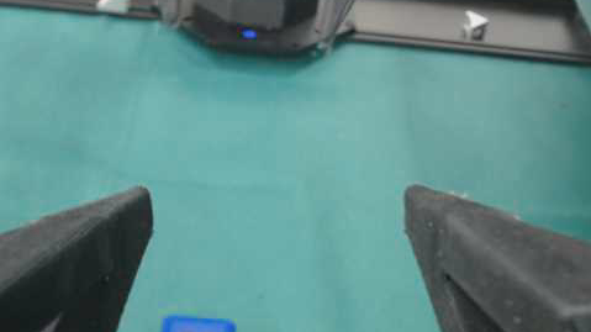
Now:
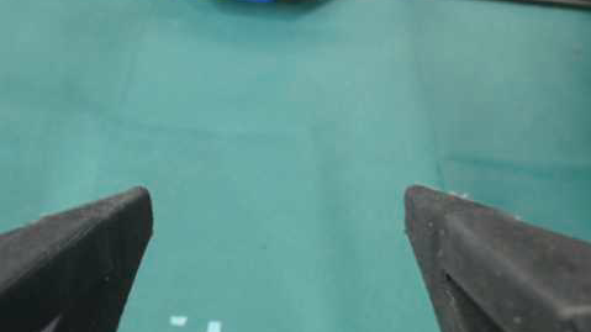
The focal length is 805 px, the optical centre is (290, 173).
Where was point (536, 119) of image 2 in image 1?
[523, 170]
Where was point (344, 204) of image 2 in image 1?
[337, 254]
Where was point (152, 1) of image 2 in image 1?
[151, 58]
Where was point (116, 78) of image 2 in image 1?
[116, 132]
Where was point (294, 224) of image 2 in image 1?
[288, 273]
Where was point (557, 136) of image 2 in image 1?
[544, 187]
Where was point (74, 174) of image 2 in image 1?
hidden
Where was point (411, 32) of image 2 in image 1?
[402, 87]
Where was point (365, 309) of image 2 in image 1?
out of view
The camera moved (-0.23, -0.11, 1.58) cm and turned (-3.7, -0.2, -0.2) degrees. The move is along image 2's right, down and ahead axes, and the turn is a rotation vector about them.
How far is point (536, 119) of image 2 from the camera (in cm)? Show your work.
In image 1: (523, 170)
Lens distortion: small
Corrected for the turn = (523, 170) rotated by (3.7, 0.2, 0.2) degrees = (527, 119)
Shift in x = 527 - 536 = -9 px, too small to triangulate
Depth by eye ~ 62.6 cm
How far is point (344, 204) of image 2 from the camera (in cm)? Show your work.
In image 1: (337, 254)
Lens distortion: small
Corrected for the turn = (337, 254) rotated by (3.7, 0.2, 0.2) degrees = (339, 202)
Shift in x = 339 - 344 = -5 px, too small to triangulate
Depth by eye ~ 52.9 cm
